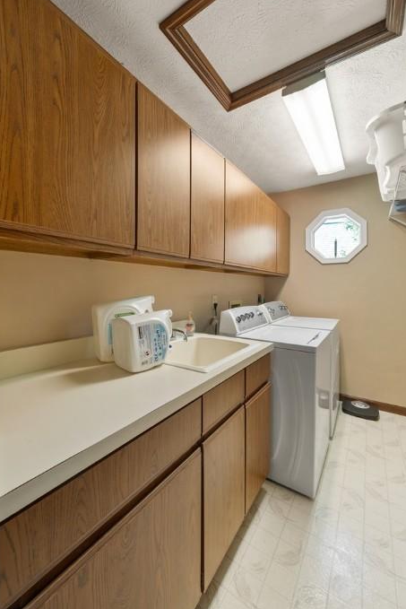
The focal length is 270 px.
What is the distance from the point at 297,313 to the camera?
10.8 ft

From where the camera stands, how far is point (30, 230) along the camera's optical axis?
2.55ft

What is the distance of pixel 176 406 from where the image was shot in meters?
0.81

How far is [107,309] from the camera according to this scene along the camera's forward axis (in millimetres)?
1203

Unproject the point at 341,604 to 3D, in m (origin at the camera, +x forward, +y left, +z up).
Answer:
(1.07, -0.57, -1.24)

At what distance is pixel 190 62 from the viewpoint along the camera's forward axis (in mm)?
1354

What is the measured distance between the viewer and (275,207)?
275 cm

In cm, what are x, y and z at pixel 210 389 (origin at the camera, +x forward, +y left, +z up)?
(102, -3, -33)

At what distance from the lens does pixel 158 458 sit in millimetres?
765

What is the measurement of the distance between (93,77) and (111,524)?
4.55 feet

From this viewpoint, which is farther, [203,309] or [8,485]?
[203,309]

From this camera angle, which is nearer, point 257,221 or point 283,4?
point 283,4

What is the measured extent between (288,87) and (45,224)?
1519mm

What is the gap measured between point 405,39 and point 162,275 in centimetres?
165

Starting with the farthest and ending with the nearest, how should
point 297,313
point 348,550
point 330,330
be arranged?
point 297,313
point 330,330
point 348,550

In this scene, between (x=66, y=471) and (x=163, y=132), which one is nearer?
(x=66, y=471)

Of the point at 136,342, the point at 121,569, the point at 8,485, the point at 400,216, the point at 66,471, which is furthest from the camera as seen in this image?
the point at 400,216

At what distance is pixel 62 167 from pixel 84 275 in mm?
559

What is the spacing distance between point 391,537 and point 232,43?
2.58 metres

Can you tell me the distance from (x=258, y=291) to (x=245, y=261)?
1263 millimetres

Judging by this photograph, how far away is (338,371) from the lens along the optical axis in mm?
2757

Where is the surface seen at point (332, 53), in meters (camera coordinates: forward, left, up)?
(1.35, -0.61, 1.20)

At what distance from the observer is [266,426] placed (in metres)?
1.62
